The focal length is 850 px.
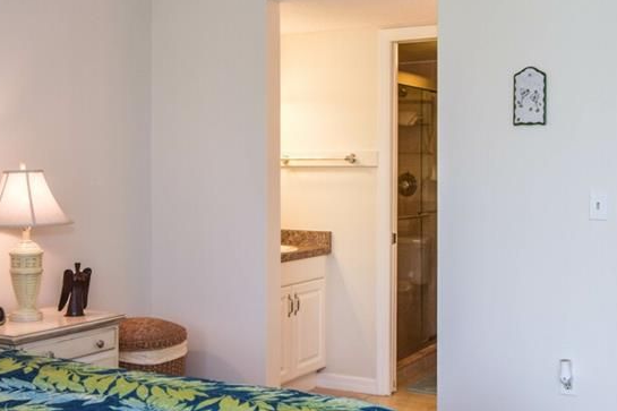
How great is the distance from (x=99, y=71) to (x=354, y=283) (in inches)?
76.4

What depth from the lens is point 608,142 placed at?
3298 millimetres

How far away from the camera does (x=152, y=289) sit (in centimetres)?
441

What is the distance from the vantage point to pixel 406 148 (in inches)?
223

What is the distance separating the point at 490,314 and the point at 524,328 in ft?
0.50

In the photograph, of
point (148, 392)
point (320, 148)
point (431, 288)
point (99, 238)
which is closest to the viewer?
point (148, 392)

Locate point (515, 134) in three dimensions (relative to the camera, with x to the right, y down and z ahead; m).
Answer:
(0.86, -0.30, 3.49)

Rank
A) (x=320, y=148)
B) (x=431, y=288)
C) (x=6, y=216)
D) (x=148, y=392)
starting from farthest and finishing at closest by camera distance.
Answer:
(x=431, y=288) > (x=320, y=148) > (x=6, y=216) > (x=148, y=392)

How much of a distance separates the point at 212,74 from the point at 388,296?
1657mm

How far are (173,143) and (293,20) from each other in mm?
1026

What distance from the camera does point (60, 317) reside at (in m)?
3.49

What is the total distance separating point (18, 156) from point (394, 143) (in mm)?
2139

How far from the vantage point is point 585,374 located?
3.37 metres

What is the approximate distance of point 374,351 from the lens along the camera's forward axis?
4.96 meters

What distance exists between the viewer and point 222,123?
4184 millimetres

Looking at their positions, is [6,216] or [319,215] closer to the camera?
[6,216]

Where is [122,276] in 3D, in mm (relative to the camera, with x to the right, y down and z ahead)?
(-920, 352, 4227)

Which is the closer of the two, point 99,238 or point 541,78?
point 541,78

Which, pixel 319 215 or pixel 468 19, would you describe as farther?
pixel 319 215

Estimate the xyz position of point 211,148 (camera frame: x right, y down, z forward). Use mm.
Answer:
(-485, -284, 4227)

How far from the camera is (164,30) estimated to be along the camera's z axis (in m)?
4.33

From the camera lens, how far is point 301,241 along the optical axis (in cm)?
515

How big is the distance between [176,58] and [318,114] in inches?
43.8
